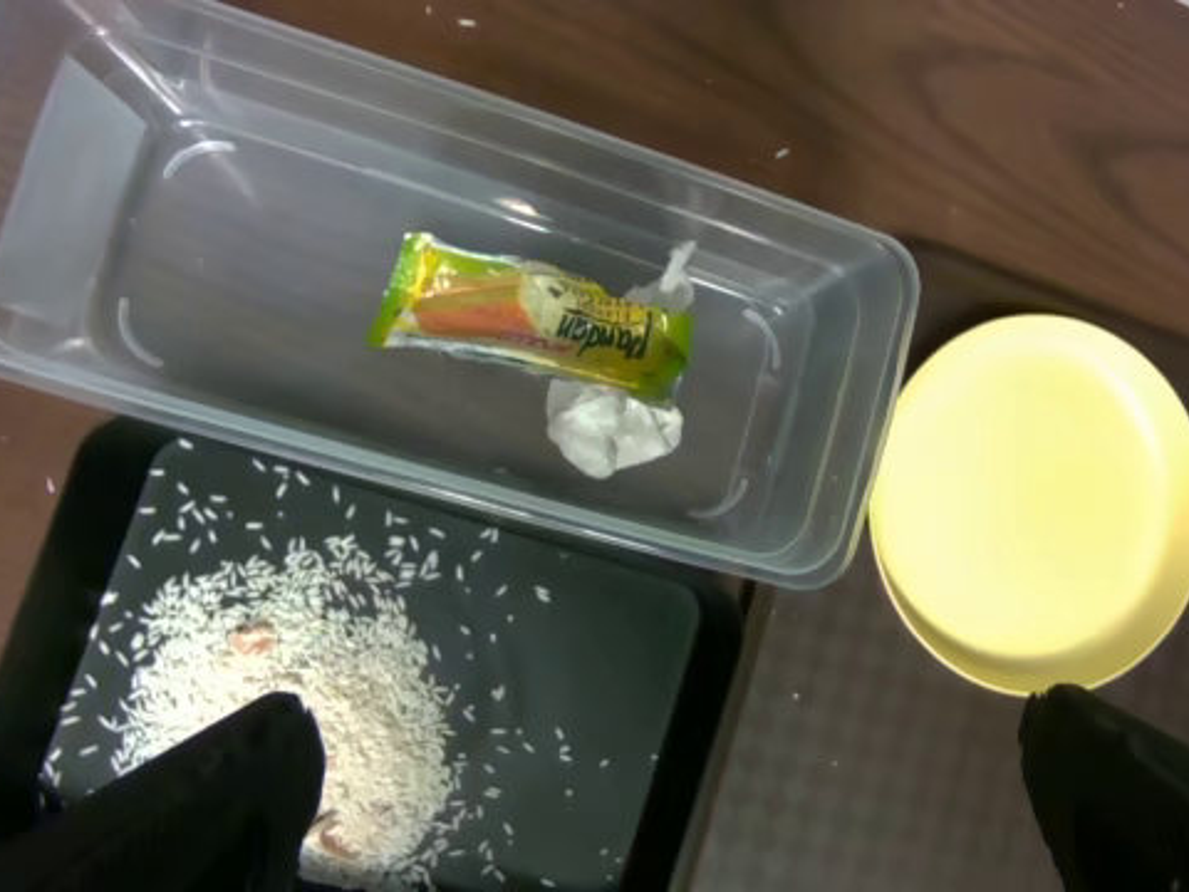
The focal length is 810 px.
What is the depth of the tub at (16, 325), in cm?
29.9
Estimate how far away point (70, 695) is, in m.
0.331
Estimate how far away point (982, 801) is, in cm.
40.0
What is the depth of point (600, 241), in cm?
37.6
